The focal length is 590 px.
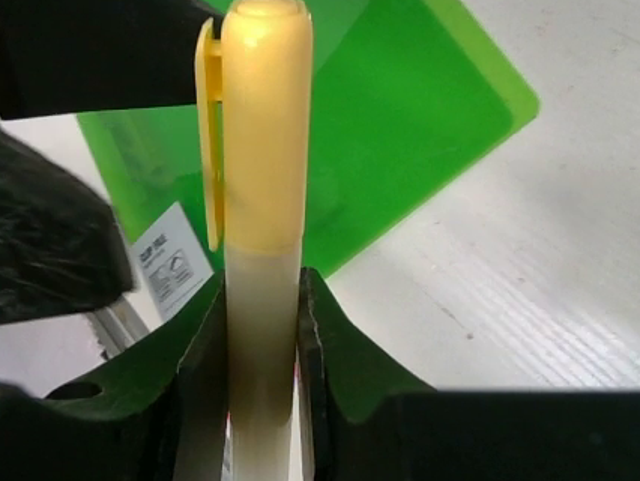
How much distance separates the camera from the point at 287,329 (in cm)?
11.4

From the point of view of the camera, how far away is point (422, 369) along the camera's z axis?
0.28m

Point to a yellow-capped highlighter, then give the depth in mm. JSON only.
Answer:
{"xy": [263, 176], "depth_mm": 94}

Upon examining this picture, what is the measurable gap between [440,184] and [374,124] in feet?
0.15

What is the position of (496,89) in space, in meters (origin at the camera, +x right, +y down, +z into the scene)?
(0.075, -0.065, 0.252)

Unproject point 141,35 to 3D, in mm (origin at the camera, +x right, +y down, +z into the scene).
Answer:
(-43, -50, 138)

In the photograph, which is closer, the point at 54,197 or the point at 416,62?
the point at 54,197

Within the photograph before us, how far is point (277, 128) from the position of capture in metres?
0.09

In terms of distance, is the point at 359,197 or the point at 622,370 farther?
the point at 359,197

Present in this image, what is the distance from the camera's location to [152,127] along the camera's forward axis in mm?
381

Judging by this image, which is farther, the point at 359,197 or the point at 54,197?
the point at 359,197

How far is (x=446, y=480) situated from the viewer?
0.03 metres

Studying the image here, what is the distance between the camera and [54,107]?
152mm

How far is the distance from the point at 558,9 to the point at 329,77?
0.367ft

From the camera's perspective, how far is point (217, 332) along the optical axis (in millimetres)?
106

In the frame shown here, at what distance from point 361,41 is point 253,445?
0.714 ft

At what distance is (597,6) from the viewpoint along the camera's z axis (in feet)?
0.75
